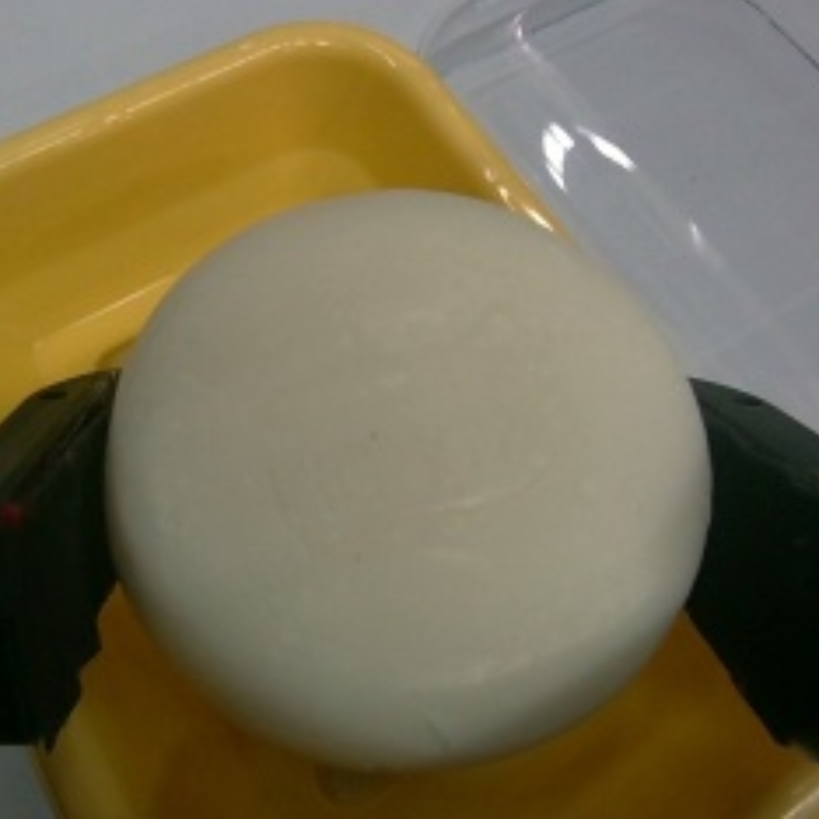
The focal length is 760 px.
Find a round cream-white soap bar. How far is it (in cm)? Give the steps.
Position in the image: (407, 463)
Edge pixels: (110, 481), (708, 481)
Apparent size = 708 - 110 = 598 px
Physical size ≈ 6.0 cm
Depth = focal length · physical size / apparent size = 760 · 6.0 / 598 = 7.6 cm
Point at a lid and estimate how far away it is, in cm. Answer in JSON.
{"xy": [754, 131], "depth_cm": 15.9}
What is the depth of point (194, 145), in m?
0.12
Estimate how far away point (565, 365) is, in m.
0.08
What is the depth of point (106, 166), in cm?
11.5
